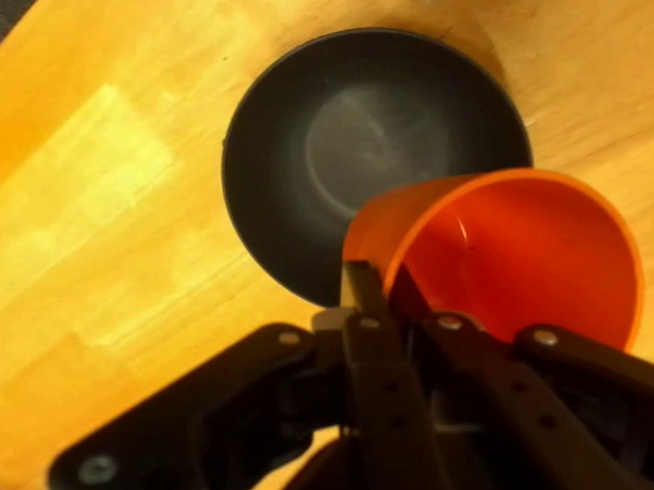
Comparing point 599,155 and point 68,274, the more distant object is point 68,274.
Looking through the camera, point 208,243 is about 0.434 metres away.
The vector from point 369,91 to point 598,260 has a length of 0.196 metres.
In camera coordinates, point 317,232 has a depth of 0.390 metres.
Going straight from point 68,274 to point 599,155 covers 0.409 metres.
The distance from the camera to point 369,91 comes out to 0.357 metres.
As for point 508,368 and point 598,260, the farther away is point 598,260.
